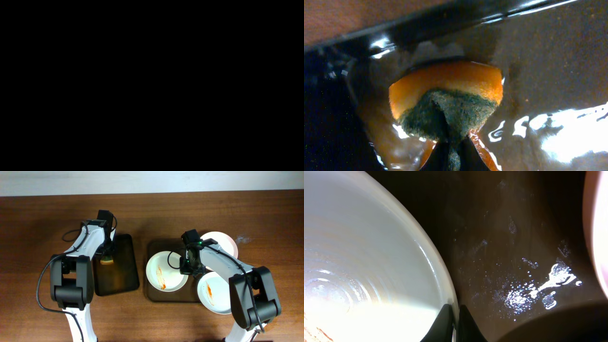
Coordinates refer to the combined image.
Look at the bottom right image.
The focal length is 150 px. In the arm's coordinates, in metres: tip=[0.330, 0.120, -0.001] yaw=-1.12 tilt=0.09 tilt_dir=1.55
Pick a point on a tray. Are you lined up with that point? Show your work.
Tray: pixel (508, 242)
Where the gripper would land: (455, 304)
Error right in the picture ~ 0.029 m
Error up in the picture ~ 0.043 m
Picture right, in the arm's axes = (cos(yaw), sin(yaw)) = (cos(-1.12), sin(-1.12)) = (0.436, -0.900)
Picture up, in the arm's axes = (-sin(yaw), cos(yaw)) = (0.900, 0.436)
Move = error right * picture right + error up * picture up = 0.029 * (0.436, -0.900) + 0.043 * (0.900, 0.436) = (0.051, -0.007) m
Goal = tip + move = (0.330, 0.120) + (0.051, -0.007) = (0.381, 0.113) m
Length of the move = sqrt(0.051**2 + (-0.007)**2) = 0.051 m
Lined up (within 0.02 m)? 0.051 >= 0.02, so no
